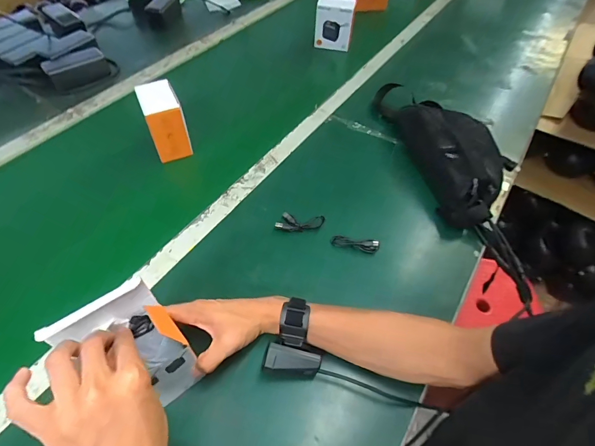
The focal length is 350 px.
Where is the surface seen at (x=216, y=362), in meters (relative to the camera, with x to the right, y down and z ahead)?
(-0.091, 0.156, 0.390)

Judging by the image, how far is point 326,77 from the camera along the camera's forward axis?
1.016 meters

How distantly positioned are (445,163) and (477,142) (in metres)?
0.086

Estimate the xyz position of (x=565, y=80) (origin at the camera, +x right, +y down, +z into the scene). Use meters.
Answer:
(0.772, -0.412, 1.002)

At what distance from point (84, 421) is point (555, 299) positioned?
126.1 cm

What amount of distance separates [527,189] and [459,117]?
0.518 m

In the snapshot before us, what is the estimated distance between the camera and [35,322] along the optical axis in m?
0.753

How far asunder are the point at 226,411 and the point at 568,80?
4.018 ft

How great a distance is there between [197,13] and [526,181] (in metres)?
1.133

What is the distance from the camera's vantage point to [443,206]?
1.954 feet

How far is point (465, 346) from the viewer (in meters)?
0.393

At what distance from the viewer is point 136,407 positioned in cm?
27.9

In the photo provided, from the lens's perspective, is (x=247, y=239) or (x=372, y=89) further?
(x=372, y=89)

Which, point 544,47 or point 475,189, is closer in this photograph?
point 475,189

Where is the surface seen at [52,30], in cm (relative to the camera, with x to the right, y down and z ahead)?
(-66.9, -52.7, 95.1)

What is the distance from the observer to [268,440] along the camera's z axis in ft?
1.362

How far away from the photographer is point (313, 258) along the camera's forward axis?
55.8 cm

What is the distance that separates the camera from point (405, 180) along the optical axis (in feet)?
2.124

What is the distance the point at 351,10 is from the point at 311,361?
2.716 ft

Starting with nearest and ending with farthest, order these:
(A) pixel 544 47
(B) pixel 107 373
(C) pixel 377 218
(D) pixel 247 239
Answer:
(B) pixel 107 373 → (D) pixel 247 239 → (C) pixel 377 218 → (A) pixel 544 47

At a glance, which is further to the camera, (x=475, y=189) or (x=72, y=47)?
(x=72, y=47)

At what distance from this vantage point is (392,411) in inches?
16.97

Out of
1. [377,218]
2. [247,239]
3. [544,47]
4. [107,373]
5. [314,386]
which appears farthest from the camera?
[544,47]
